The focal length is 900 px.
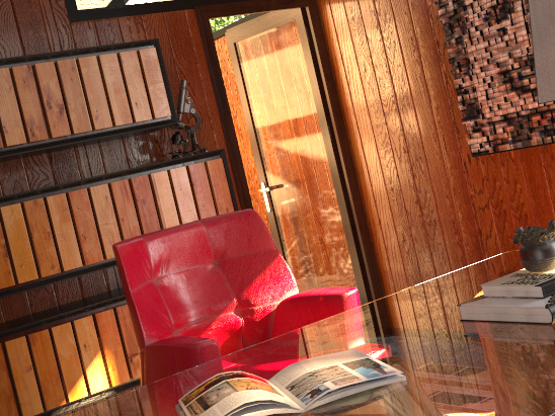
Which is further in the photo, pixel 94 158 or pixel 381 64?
pixel 381 64

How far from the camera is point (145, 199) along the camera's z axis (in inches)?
153

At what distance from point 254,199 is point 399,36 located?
1828 mm

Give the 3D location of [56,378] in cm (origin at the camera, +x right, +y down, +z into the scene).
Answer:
(-88, 68, 363)

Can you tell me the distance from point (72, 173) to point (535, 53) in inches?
93.7

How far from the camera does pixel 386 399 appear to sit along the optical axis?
1654mm

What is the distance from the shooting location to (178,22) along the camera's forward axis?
14.4 feet

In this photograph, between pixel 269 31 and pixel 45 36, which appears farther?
pixel 269 31

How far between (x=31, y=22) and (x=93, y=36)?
0.94 feet

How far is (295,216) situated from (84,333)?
6.05ft

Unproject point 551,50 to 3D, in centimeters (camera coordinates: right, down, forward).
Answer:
(70, -40, 225)

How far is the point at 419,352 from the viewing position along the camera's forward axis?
6.33ft

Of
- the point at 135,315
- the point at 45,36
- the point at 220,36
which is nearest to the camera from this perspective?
the point at 135,315

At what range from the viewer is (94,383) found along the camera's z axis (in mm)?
3711

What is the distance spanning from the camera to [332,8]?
4.74m

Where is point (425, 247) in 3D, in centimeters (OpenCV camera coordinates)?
(75, 20, 455)

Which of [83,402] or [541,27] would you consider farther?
[83,402]

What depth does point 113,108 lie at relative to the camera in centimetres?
384

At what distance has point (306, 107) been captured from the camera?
5001 millimetres

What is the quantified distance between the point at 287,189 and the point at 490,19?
184 cm

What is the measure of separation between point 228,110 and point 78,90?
0.94 metres

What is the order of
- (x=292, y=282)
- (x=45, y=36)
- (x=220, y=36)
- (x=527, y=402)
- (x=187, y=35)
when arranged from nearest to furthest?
(x=527, y=402)
(x=292, y=282)
(x=45, y=36)
(x=187, y=35)
(x=220, y=36)

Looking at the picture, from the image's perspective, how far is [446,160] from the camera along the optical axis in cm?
429
